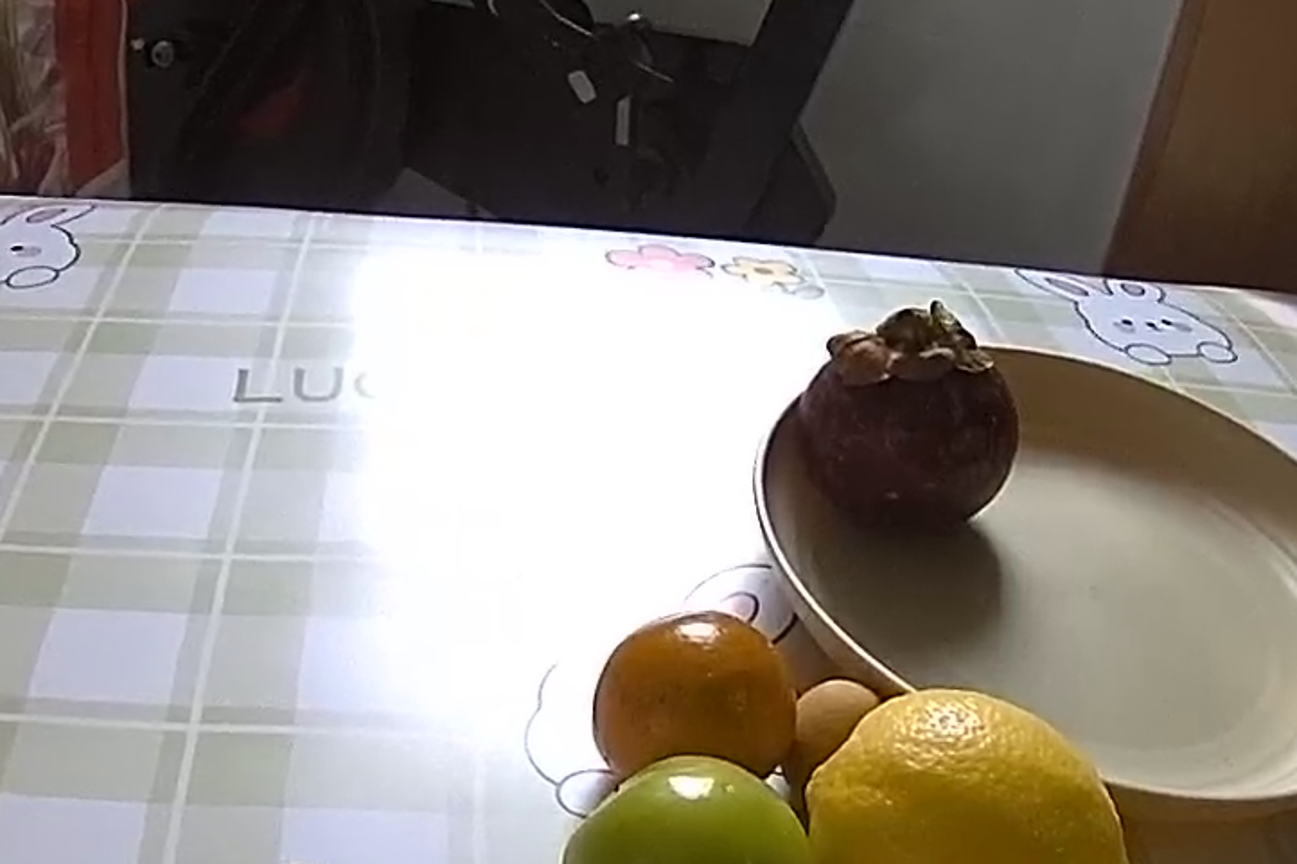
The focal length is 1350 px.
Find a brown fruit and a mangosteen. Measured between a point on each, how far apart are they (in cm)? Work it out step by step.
Brown fruit: at (685, 688), depth: about 26.1 cm
Mangosteen: at (904, 421), depth: about 33.5 cm
Difference across the image: about 8.2 cm
Depth difference = 33.5 - 26.1 = 7.4 cm
Straight-line distance = sqrt(difference across the image^2 + depth difference^2) = sqrt(8.2^2 + 7.4^2) = 11.0 cm
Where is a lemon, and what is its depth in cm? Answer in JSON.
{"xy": [954, 802], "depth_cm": 23.3}
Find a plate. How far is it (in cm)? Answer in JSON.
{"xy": [1163, 582], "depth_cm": 36.3}
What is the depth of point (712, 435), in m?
0.397
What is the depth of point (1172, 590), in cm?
36.2
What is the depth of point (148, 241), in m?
0.449
